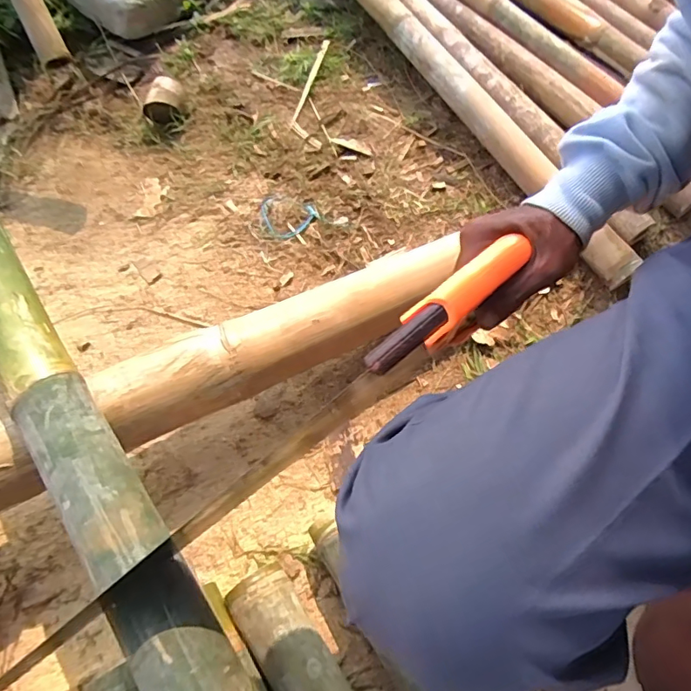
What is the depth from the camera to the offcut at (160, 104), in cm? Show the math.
Edges: (163, 75), (163, 126)
Real size across the view ≈ 8.9 cm
Size in pixels = 126 - 75 = 51 px
Focal length ≈ 490 px
Depth = focal length × real size / size in pixels = 490 × 8.9 / 51 = 85.5 cm
